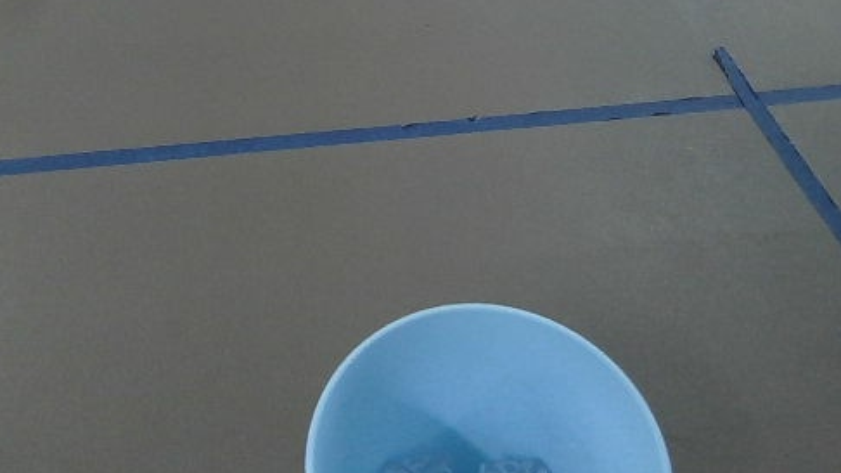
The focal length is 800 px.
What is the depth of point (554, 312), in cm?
29.8
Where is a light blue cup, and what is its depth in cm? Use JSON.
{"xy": [464, 382], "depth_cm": 21.1}
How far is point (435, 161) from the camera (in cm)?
35.3
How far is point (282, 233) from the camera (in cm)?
32.4
